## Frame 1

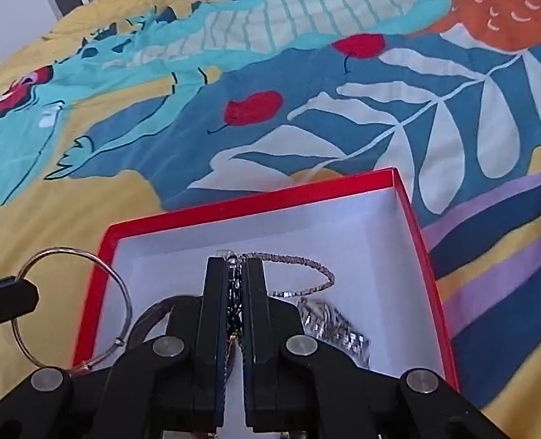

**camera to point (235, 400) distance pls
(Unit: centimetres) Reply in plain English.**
20.1 centimeters or so.

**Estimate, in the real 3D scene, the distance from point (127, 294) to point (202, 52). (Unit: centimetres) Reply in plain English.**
Estimated: 35.4 centimeters.

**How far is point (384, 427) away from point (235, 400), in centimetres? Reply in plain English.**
Close to 15.0 centimeters.

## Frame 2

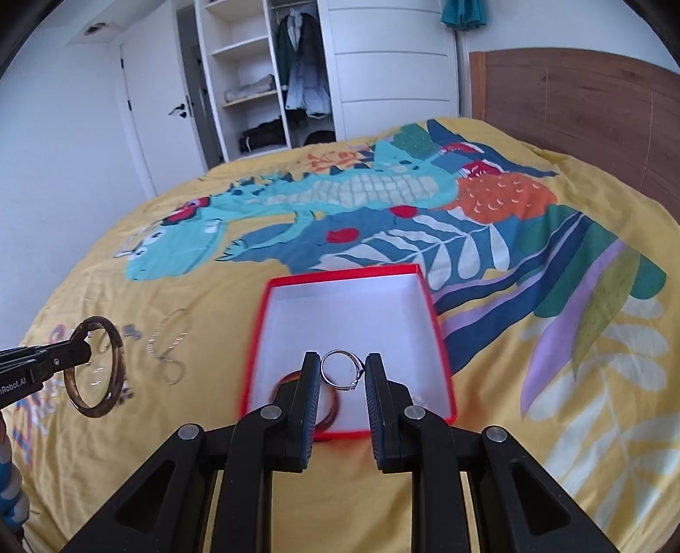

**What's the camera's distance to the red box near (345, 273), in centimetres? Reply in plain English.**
Somewhere near 35.4 centimeters.

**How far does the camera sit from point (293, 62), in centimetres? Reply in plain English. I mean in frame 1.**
The camera is 39.7 centimeters from point (293, 62).

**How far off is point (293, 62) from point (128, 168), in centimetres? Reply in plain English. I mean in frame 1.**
Estimated: 20.7 centimeters.

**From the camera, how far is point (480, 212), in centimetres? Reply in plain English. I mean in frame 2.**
I'd estimate 45.8 centimeters.

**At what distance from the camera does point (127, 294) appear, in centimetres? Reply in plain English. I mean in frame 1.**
26.2 centimeters, roughly.

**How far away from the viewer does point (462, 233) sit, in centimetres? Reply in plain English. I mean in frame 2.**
It's about 43.8 centimeters away.

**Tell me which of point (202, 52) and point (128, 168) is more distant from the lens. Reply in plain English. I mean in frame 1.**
point (202, 52)

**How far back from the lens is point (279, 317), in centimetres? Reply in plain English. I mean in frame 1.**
The camera is 9.5 centimeters from point (279, 317).

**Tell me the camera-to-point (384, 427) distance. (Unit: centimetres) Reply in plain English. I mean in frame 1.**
That's 6.9 centimeters.

